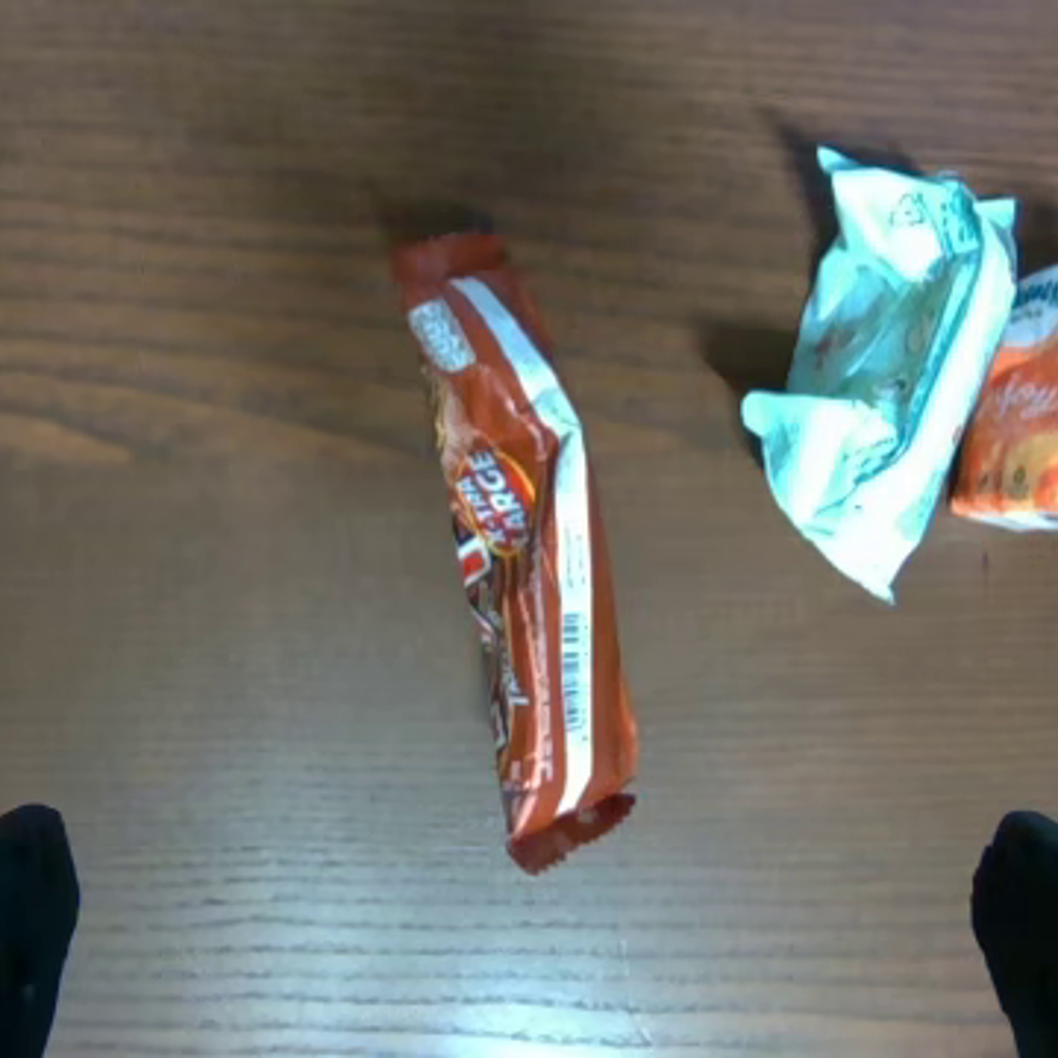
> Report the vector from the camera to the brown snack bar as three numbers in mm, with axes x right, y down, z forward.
(-1, -19, 256)
